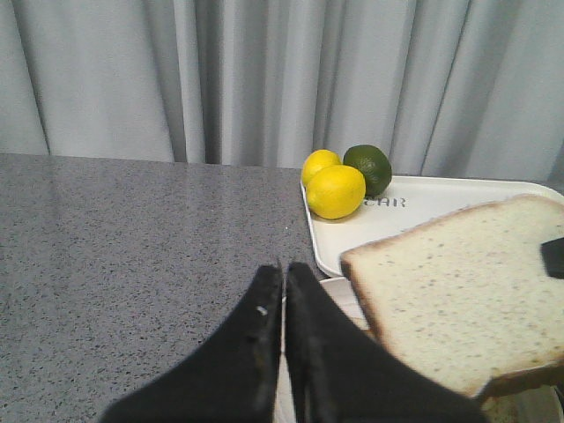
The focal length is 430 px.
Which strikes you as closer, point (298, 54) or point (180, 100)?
point (298, 54)

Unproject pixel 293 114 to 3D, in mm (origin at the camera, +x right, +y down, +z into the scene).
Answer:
(18, -122, 679)

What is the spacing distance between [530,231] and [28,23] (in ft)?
2.29

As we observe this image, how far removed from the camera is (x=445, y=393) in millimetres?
64

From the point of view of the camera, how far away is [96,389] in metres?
0.30

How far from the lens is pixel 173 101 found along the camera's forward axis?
0.69 metres

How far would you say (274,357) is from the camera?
0.270 feet

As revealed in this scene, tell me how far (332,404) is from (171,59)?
26.50 inches

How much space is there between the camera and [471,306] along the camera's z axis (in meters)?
0.23

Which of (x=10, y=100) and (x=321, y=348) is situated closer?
(x=321, y=348)

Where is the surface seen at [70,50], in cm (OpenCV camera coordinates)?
(-31.2, -20.8, 64.3)

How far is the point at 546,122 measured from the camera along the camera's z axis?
711 millimetres

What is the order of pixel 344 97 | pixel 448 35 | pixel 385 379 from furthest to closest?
pixel 344 97
pixel 448 35
pixel 385 379

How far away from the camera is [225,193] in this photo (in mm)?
602

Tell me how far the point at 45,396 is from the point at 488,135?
2.352 ft

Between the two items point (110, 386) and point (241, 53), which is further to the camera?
point (241, 53)

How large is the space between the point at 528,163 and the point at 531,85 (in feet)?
0.43

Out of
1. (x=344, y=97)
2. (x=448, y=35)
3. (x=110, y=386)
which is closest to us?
(x=110, y=386)

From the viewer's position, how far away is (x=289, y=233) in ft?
1.66

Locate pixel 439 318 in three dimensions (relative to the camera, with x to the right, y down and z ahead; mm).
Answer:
(82, 66, 227)

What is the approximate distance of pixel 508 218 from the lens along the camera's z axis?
26.9cm

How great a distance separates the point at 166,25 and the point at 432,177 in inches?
18.16

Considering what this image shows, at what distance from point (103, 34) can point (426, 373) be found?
0.61 meters
